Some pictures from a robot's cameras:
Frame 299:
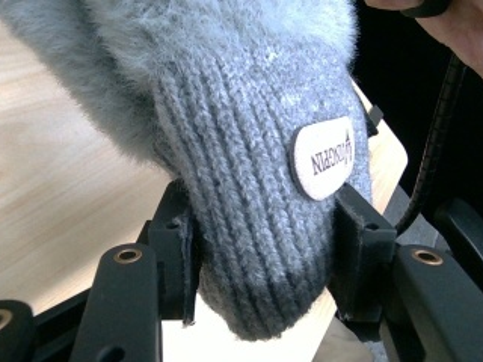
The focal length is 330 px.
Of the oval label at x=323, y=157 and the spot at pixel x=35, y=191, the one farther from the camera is the spot at pixel x=35, y=191.
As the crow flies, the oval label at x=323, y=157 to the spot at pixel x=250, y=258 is 31 mm.
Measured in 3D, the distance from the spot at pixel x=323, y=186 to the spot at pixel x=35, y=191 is 178 mm.
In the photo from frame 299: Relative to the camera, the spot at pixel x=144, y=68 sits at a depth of 78 mm.
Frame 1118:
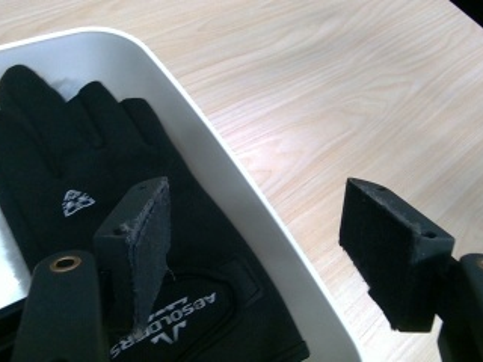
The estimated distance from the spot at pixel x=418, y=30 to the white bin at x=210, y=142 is 420 mm.
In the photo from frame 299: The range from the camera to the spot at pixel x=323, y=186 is 82 mm.
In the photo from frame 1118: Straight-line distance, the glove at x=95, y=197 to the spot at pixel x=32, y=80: 90 mm.
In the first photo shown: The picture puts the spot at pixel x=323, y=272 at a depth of 85 mm.
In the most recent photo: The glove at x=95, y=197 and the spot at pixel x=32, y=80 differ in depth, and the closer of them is the glove at x=95, y=197.
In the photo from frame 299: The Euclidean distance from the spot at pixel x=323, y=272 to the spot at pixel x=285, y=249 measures 14 mm.
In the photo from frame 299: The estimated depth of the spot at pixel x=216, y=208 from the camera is 77 mm.
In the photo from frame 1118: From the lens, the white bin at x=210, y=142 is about 200 mm away.
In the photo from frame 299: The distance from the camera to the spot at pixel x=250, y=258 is 77 mm.
